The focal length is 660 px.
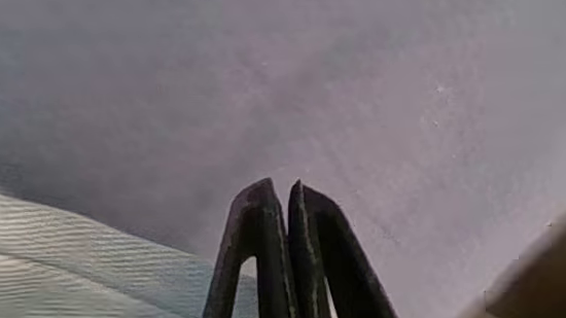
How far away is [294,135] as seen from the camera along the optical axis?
0.190 meters

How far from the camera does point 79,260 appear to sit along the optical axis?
16.2cm

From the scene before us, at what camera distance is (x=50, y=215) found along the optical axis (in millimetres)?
158

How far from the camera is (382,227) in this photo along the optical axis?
224 millimetres

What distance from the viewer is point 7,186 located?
0.488ft

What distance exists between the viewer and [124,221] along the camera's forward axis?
170 millimetres
